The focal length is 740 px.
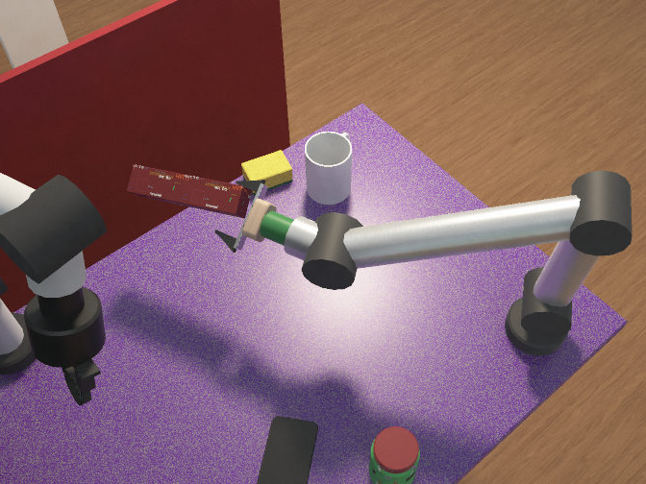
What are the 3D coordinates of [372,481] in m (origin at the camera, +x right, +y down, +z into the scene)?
(0.076, 0.369, 1.131)

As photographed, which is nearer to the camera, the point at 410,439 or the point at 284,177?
the point at 410,439

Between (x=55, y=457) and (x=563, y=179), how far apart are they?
6.626ft

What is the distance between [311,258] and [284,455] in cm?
32.4

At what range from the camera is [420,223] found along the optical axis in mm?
1057

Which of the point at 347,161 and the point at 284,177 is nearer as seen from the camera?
the point at 347,161

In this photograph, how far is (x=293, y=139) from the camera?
108.16 inches

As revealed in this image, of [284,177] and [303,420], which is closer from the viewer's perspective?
[303,420]

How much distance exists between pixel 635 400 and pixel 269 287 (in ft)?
4.397

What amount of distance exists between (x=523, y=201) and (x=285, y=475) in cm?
169.6

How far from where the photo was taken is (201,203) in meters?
1.181

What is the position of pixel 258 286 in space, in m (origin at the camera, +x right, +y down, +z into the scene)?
(-0.118, 0.081, 1.346)

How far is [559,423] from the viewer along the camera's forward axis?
2094mm

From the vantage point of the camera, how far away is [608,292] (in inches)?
92.28

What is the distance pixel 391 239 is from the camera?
3.483ft

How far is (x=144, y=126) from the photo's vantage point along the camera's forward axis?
166.9cm

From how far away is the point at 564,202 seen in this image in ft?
3.271
